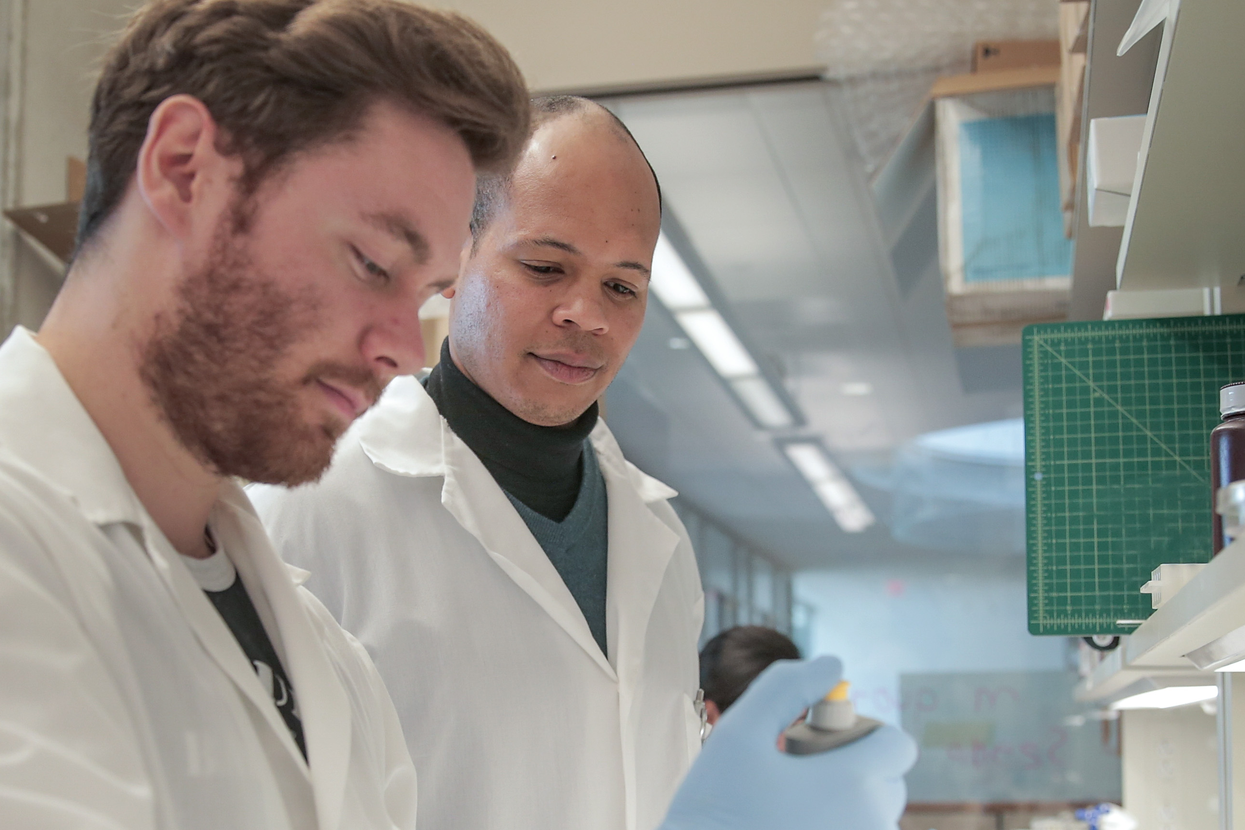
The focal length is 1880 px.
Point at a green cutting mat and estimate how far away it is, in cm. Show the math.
Position in the image: (1131, 451)
Edges: (1032, 631), (1208, 315)
Apparent size = √((1208 − 1032)² + (631 − 315)²) = 362 px
Physical size ≈ 32.5 cm
Distance = focal length × physical size / apparent size = 1880 × 32.5 / 362 = 168.8 cm
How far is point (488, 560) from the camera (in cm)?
157.1
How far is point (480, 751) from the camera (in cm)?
150.3
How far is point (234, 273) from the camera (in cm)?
96.4
